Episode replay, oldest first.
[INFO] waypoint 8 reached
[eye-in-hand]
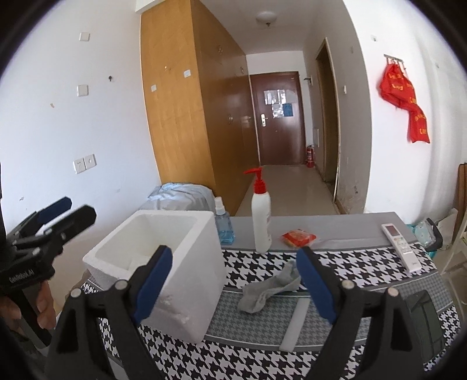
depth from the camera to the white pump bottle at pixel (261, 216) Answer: 0.371 m
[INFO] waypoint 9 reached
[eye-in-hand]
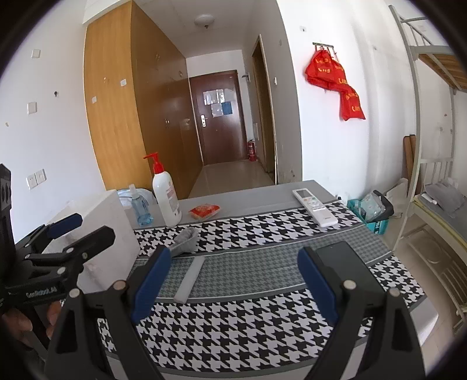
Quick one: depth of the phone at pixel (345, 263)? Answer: 0.247 m
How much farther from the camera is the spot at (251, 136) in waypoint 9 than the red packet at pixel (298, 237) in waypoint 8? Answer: 3.314 m
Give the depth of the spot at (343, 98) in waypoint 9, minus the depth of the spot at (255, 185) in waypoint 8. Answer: 0.655 m
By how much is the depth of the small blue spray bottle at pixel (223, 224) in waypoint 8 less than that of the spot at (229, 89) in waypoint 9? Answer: 2.800 m
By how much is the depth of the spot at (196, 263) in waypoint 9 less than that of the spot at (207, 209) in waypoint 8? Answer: 1.137 m
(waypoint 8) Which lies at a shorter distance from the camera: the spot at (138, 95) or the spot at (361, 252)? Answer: The spot at (361, 252)
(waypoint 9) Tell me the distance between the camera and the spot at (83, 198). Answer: 0.314 m
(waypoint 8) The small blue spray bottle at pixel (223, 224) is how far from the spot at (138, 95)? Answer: 1.519 m
